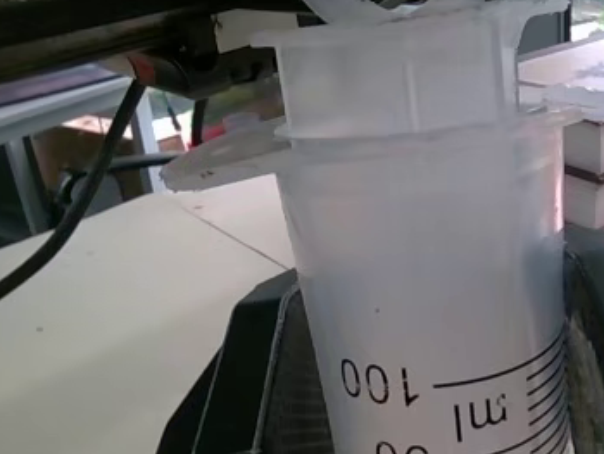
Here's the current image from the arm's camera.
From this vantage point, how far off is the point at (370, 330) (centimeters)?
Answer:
Depth: 7.8 centimeters.
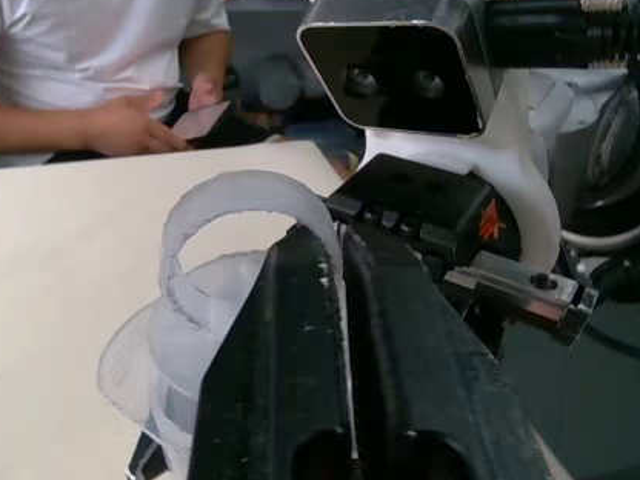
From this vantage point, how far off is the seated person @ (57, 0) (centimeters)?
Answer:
Depth: 76.4 centimeters.
